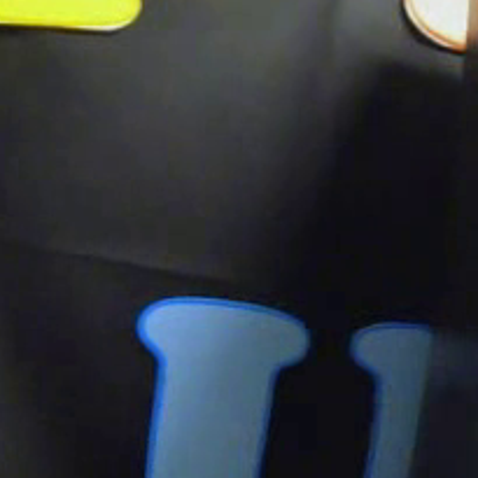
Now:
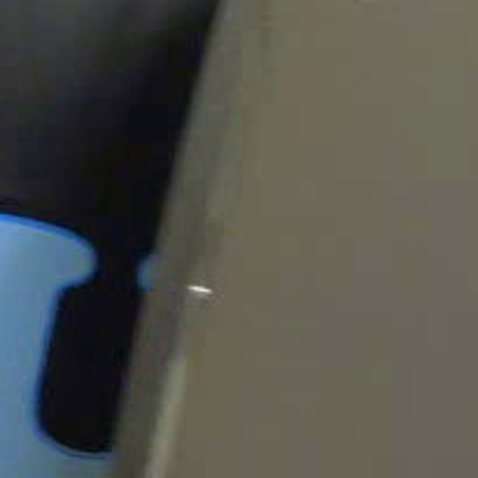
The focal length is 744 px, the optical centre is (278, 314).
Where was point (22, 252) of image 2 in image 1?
[234, 335]
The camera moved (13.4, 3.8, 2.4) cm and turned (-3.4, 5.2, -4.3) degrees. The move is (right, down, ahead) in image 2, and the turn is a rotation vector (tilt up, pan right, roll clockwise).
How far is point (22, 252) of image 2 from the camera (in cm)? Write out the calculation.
In image 1: (234, 335)
Lens distortion: too large to triangulate
Estimated depth ≈ 64.5 cm
